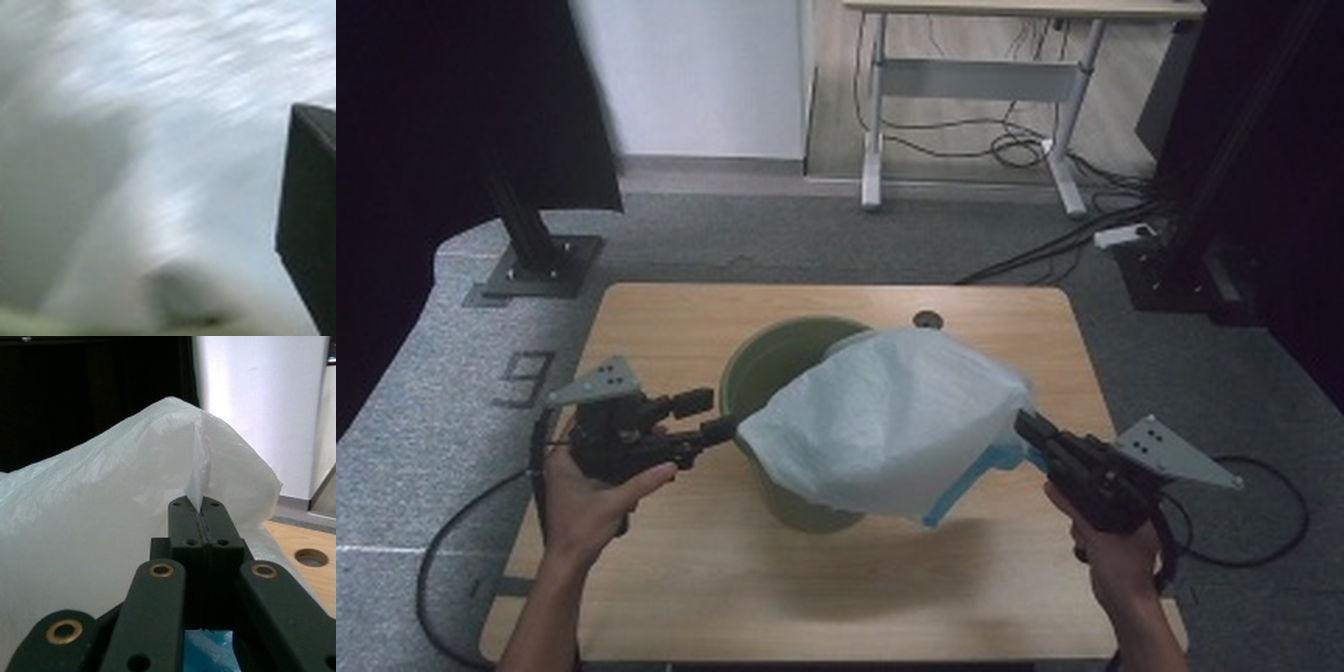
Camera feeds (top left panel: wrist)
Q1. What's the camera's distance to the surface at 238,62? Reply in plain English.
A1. 18.2 cm or so.

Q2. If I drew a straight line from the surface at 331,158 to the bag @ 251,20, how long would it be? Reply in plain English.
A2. Best guess: 9.9 cm.

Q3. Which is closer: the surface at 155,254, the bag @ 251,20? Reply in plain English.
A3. The surface at 155,254, by the look of it.

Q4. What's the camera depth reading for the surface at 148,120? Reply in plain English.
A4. It's 16.6 cm away.

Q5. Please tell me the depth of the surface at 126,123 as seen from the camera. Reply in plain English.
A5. 16.6 cm or so.

